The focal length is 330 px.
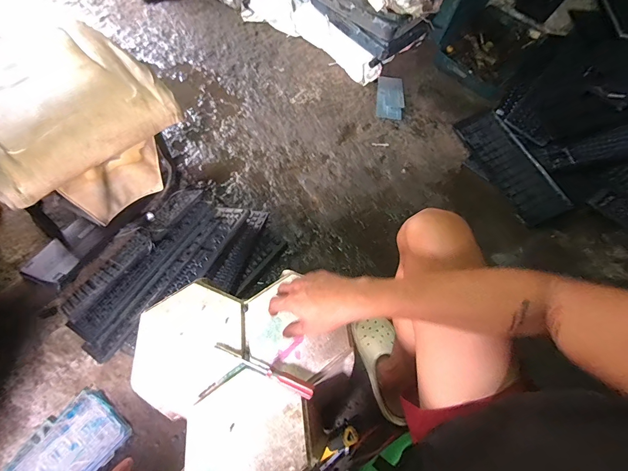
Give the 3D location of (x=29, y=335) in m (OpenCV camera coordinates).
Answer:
(-0.670, 0.235, 0.778)

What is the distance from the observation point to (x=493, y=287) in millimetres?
391

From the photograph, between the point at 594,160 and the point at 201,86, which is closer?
the point at 594,160

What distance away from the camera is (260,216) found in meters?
0.97

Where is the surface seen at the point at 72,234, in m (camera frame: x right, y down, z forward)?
(-0.661, -0.003, 0.903)

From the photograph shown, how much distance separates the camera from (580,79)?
119.3cm

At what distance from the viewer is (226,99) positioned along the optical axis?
124.8 centimetres

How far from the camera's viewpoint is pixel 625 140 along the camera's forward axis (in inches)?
43.50

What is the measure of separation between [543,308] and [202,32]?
63.31 inches

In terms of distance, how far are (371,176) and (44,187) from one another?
854mm

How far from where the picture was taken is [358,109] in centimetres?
123.8

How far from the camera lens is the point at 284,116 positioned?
47.79 inches

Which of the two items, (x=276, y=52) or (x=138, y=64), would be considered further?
(x=276, y=52)

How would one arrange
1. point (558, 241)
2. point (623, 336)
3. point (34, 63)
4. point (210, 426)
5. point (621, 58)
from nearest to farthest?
point (623, 336) → point (210, 426) → point (34, 63) → point (558, 241) → point (621, 58)

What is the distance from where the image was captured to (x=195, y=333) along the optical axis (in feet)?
1.97

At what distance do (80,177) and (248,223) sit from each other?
0.41 m

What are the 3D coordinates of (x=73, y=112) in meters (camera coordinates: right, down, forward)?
(-0.509, -0.260, 0.700)

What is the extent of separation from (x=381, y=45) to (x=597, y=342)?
110.6 cm

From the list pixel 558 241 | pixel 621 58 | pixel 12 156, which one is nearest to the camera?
pixel 12 156

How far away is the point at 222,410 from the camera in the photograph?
541 mm

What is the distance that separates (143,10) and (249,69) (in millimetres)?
622

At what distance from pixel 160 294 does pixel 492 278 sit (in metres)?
0.71

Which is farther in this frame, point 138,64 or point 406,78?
point 406,78
